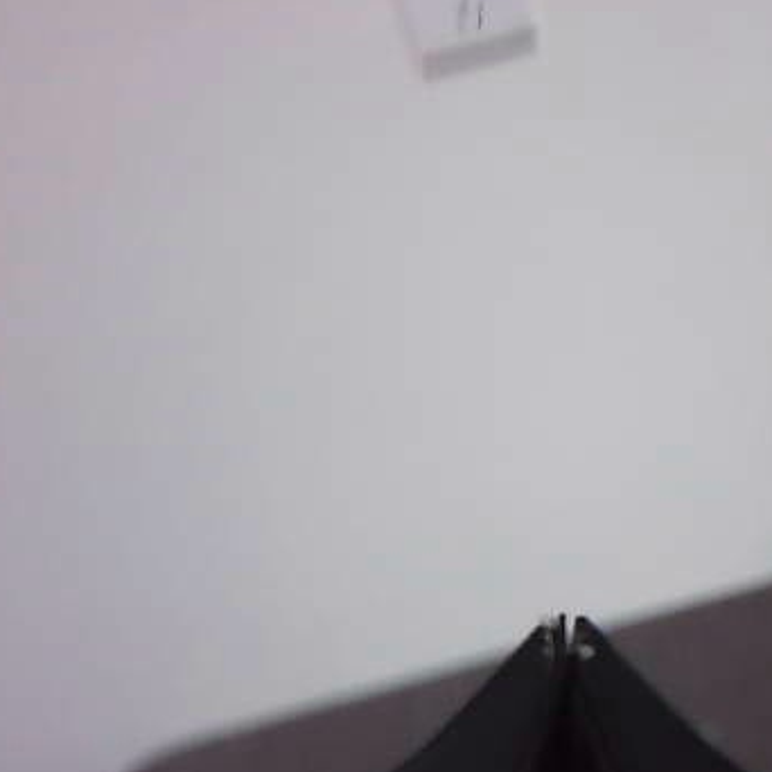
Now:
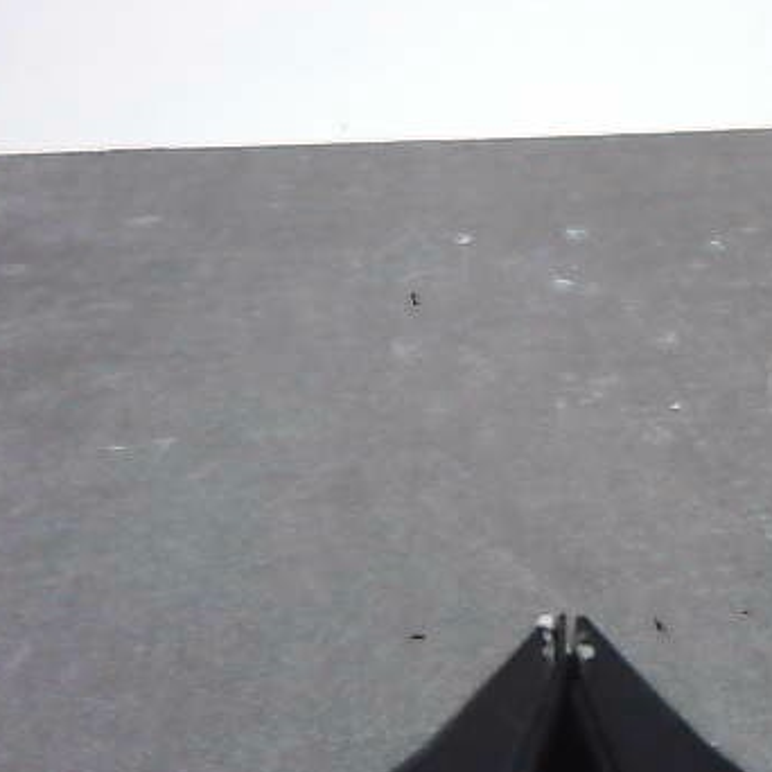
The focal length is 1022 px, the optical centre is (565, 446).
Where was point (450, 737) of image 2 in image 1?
on the gripper
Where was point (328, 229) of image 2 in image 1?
out of view
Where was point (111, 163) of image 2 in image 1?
[300, 729]
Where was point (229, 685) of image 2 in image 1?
out of view
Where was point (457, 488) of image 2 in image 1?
out of view
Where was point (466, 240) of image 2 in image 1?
hidden
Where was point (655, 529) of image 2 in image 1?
out of view
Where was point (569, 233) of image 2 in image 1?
hidden
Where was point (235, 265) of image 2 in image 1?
out of view
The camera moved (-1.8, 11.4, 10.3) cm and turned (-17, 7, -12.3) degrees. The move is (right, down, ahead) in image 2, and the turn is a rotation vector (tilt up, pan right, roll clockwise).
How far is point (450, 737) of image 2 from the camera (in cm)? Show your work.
In image 1: it moves with the camera, so can't triangulate
Depth ≈ 9.8 cm
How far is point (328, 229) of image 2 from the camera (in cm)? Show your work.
In image 1: out of view, so can't triangulate
Depth ≈ 58.9 cm
